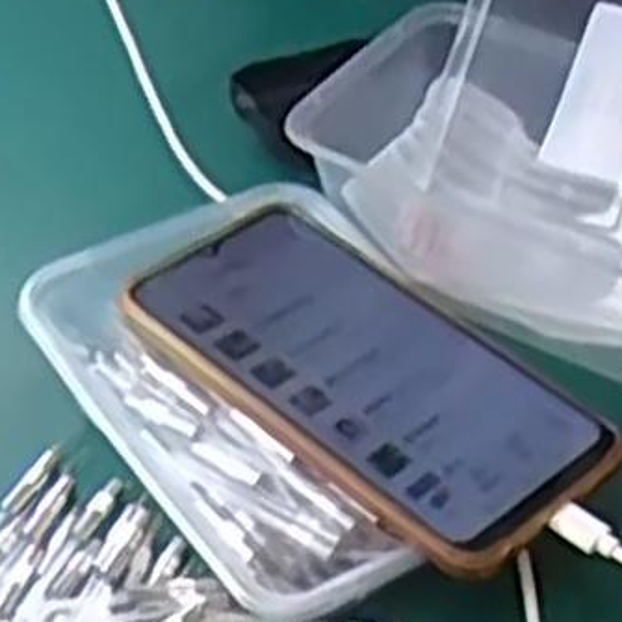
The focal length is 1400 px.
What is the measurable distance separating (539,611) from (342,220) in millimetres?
178

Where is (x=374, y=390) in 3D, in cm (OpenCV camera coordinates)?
(2.0, 2.5, 44.7)

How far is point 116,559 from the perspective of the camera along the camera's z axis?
1.438 feet

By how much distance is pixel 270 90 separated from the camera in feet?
2.018

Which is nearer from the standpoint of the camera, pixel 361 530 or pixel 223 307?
pixel 361 530

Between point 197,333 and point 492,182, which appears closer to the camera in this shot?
point 197,333

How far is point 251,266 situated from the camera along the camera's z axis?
491mm

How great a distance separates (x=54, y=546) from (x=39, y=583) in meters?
0.015

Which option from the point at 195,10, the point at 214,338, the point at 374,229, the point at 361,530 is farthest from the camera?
the point at 195,10

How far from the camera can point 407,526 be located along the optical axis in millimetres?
404

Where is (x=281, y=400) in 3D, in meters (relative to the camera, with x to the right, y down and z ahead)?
(-0.009, 0.028, 0.442)

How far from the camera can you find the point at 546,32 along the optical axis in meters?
0.578

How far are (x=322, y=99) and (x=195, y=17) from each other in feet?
0.929

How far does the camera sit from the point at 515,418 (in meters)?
0.430

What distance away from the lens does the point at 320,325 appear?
47.0 centimetres

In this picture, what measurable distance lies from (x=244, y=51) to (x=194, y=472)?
15.22 inches

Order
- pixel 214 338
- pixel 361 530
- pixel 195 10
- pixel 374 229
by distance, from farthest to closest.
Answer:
1. pixel 195 10
2. pixel 374 229
3. pixel 214 338
4. pixel 361 530

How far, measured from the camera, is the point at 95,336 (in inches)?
19.70

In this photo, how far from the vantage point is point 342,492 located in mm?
424

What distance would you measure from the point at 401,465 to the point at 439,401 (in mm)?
30

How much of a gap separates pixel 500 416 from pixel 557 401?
19 mm

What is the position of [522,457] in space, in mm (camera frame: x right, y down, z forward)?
(64, 44, 418)

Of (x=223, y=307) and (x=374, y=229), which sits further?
(x=374, y=229)
